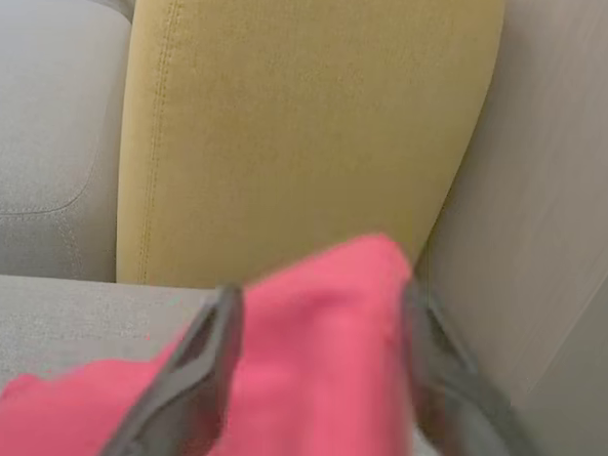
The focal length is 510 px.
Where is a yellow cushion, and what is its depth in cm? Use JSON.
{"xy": [320, 3], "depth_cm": 36.7}
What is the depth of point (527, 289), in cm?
42.5
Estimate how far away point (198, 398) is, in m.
0.085
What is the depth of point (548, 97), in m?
0.420
